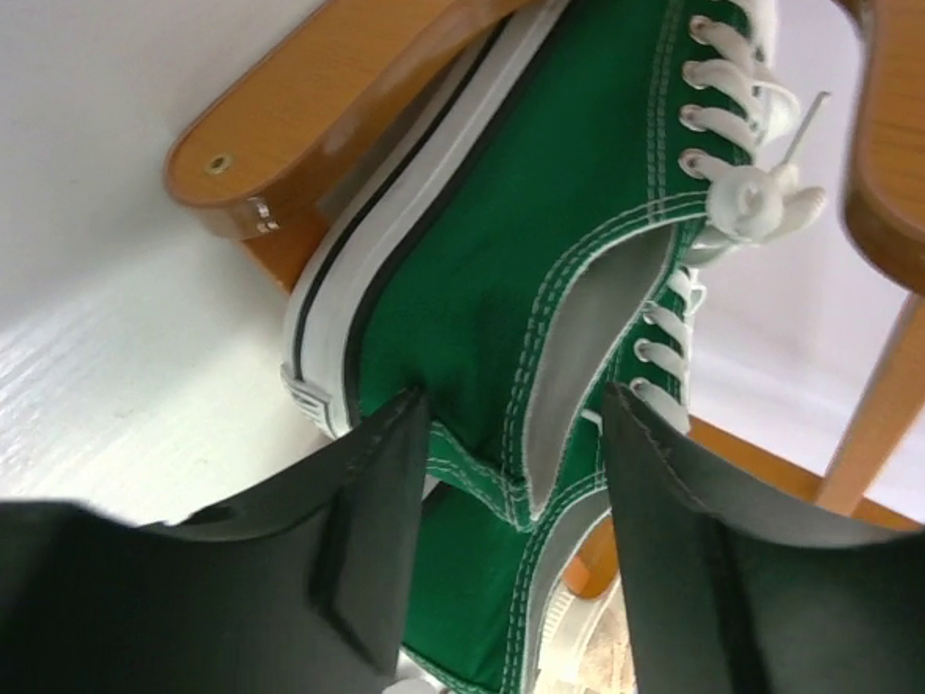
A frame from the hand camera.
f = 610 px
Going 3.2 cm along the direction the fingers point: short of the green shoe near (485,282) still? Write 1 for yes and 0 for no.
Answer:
0
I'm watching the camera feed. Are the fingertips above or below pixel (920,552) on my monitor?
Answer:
above
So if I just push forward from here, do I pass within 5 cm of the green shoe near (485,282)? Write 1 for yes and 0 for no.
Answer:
1
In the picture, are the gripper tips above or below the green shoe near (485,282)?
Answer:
below
